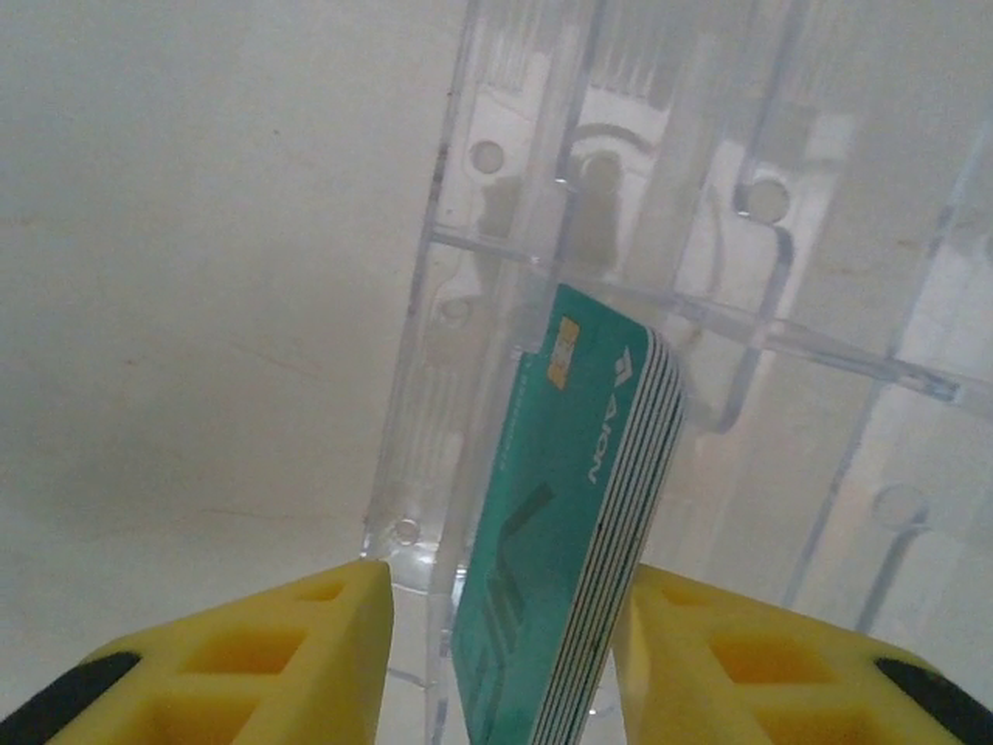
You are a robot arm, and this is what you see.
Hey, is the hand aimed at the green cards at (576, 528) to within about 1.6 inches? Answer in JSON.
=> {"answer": true}
